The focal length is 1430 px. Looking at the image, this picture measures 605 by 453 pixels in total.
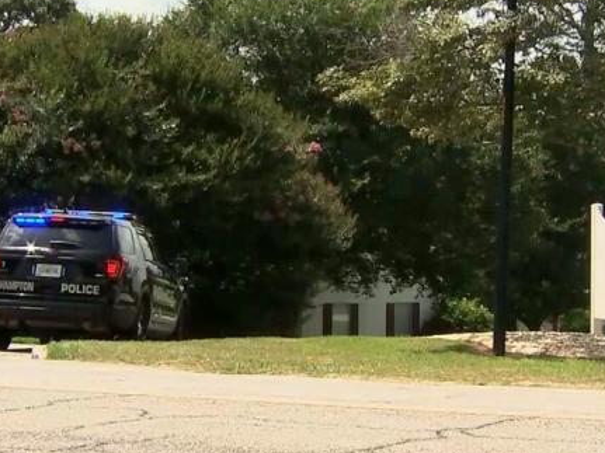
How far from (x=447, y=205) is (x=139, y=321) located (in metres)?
21.1

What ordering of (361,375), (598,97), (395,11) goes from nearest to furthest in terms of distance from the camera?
1. (361,375)
2. (598,97)
3. (395,11)

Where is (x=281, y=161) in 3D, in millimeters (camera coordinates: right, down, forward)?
(-423, -1299, 28780)

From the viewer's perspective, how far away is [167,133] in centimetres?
2698

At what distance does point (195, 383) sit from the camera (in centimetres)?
1337

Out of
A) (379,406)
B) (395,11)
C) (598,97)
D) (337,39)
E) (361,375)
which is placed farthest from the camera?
(337,39)

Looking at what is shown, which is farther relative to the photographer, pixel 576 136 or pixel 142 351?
pixel 576 136

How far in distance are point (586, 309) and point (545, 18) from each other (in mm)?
26895

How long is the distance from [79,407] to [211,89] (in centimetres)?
1809

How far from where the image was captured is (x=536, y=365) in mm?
16074

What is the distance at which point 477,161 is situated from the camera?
37897mm

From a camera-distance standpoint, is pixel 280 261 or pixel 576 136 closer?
pixel 576 136

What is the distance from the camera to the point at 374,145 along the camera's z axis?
3674cm

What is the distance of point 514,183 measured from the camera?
123 ft

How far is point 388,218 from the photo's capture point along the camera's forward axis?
3790 centimetres

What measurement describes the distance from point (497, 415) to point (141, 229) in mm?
8569

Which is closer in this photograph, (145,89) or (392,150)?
(145,89)

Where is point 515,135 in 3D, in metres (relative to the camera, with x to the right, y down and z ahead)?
(3.34, -1.43, 22.31)

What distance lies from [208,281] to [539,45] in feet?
36.0

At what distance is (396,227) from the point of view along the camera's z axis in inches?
1511

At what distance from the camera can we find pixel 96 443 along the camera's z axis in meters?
9.34

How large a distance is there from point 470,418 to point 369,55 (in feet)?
58.7

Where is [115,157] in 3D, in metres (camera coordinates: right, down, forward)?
(-3.43, -1.26, 26.30)
